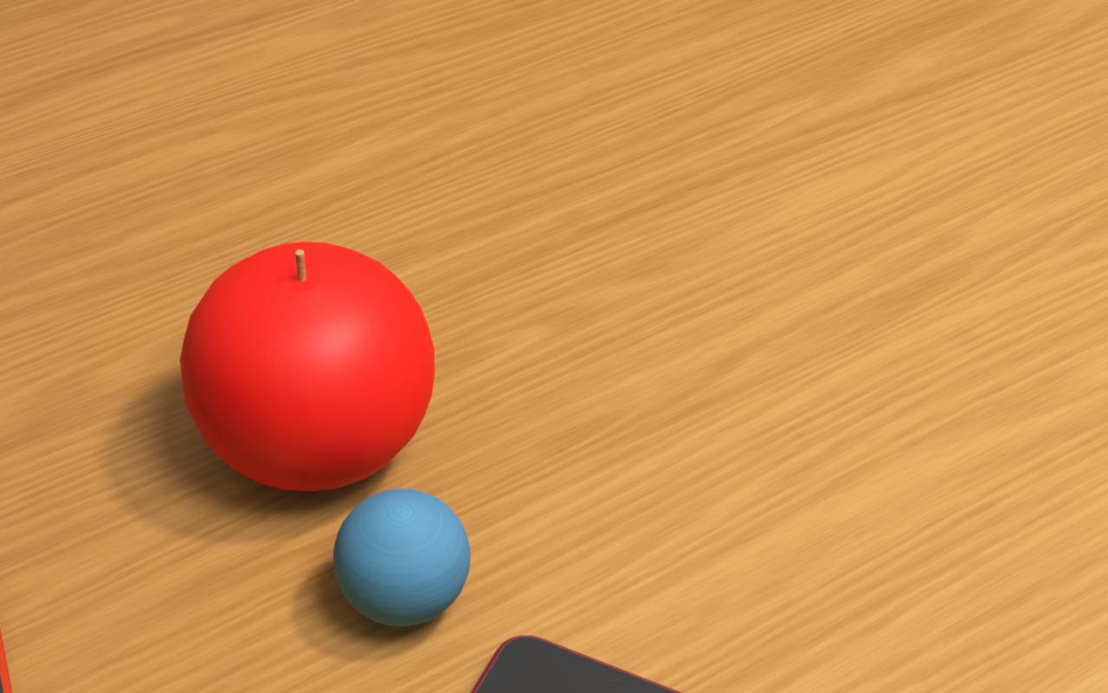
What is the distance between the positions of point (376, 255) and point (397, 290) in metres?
0.11

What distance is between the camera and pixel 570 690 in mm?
536

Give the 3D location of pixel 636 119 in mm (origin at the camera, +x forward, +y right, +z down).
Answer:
(745, 32, -89)

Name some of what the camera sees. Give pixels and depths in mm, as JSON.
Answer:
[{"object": "ball", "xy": [402, 557], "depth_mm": 534}]

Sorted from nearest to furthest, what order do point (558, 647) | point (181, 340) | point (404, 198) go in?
point (558, 647)
point (181, 340)
point (404, 198)

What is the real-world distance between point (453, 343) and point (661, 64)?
184mm

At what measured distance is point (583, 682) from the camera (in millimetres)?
538

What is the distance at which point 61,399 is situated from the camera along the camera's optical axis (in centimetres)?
62.4

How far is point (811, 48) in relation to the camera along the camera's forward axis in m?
0.78

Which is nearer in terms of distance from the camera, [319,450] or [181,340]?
[319,450]

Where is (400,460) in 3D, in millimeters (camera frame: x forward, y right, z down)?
(609, -49, 36)

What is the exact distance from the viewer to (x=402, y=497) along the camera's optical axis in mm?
545

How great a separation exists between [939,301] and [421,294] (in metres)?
0.18

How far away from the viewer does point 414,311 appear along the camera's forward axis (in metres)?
0.58

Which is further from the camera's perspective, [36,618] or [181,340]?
[181,340]

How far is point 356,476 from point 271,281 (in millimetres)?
64

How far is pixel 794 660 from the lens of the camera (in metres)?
0.56

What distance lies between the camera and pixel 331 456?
0.56 metres
